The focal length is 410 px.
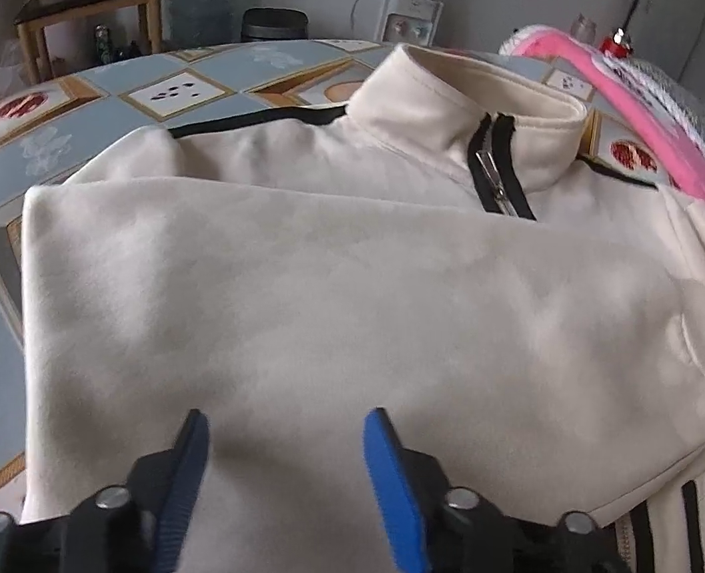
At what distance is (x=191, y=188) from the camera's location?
0.554 feet

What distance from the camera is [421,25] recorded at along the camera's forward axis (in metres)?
1.38

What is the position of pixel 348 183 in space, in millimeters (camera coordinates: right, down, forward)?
(-1, -53, 209)

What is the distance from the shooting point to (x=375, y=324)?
0.16 metres

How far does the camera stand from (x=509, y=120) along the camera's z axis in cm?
24.2

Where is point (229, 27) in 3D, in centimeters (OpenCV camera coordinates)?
(-40.8, -98.3, 125.5)

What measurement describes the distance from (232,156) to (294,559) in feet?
0.62

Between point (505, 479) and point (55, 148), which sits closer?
point (505, 479)

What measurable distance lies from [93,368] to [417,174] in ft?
0.62

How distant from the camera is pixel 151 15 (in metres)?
0.79

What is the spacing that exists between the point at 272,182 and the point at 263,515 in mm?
153

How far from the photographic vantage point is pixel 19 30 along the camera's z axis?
1.955ft

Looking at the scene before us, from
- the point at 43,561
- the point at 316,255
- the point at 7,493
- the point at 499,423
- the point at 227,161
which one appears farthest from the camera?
the point at 227,161

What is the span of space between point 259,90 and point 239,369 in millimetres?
228

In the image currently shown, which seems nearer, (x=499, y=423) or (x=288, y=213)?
(x=499, y=423)

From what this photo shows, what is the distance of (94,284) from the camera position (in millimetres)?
130

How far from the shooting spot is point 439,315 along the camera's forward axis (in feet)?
0.55

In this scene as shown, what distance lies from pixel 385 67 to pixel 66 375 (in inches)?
8.61

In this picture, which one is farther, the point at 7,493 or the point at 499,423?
the point at 499,423

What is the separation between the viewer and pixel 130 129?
0.22 metres

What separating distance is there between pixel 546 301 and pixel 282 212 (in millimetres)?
135

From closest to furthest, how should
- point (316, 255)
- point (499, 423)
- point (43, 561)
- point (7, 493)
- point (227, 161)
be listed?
point (43, 561), point (7, 493), point (499, 423), point (316, 255), point (227, 161)

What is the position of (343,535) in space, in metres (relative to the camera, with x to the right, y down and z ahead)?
(0.000, 0.074, 0.107)
